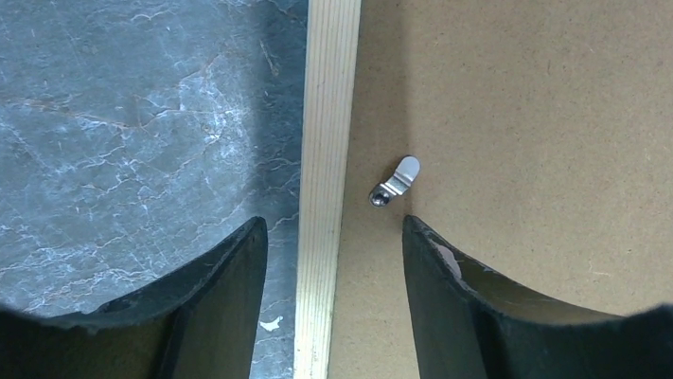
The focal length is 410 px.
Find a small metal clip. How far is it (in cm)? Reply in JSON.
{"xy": [395, 186], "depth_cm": 15.2}
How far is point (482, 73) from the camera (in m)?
0.138
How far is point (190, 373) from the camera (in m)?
0.071
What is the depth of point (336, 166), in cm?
14.9
